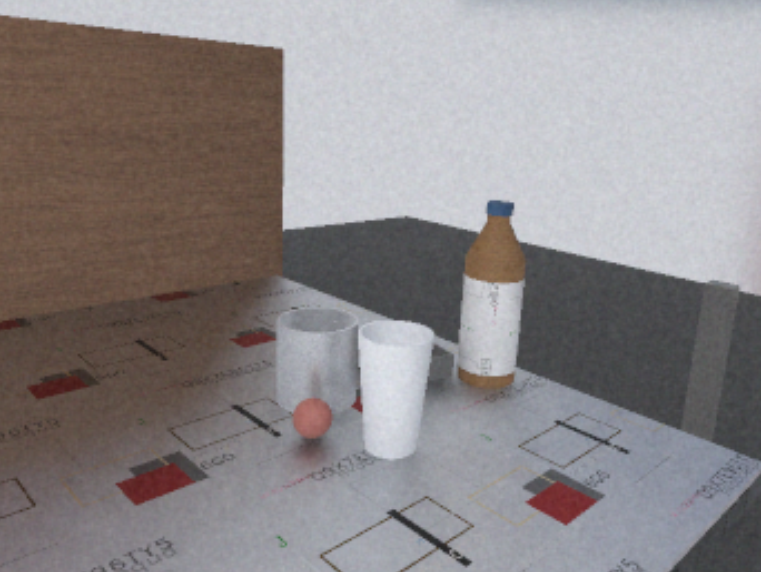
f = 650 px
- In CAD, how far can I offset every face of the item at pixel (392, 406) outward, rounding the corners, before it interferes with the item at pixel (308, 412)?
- Around 3.1 centimeters
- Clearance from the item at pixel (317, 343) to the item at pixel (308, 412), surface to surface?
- Around 2.2 centimeters
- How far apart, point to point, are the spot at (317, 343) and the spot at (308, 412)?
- Around 7.1 centimeters
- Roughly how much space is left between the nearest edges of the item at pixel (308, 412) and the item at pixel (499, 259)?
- Around 19.0 centimeters
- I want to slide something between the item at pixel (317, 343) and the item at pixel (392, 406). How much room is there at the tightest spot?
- Around 5.0 centimeters
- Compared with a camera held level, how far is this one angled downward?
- Around 16°
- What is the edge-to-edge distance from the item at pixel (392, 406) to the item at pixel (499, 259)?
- Around 13.4 centimeters
